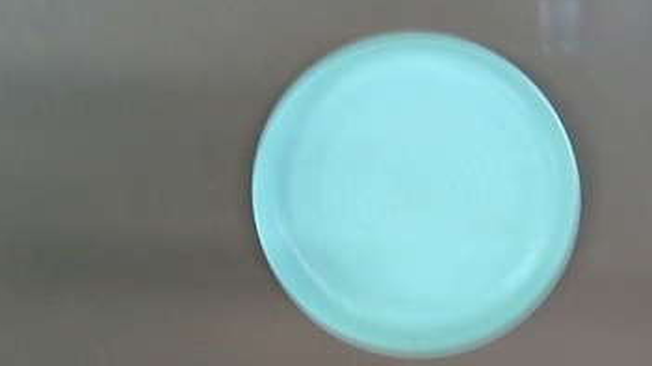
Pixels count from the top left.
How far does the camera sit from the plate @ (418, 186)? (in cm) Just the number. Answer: 42.3
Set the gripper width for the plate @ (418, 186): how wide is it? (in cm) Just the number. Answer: 18.8
